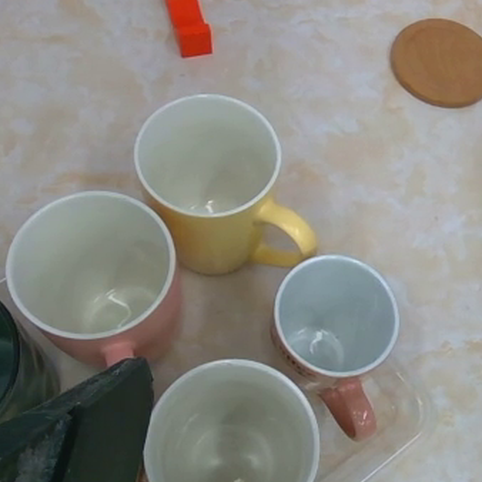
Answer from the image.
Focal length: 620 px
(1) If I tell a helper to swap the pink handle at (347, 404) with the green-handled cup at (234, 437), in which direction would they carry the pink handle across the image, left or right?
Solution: Left
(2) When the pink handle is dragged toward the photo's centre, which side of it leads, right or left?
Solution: Left
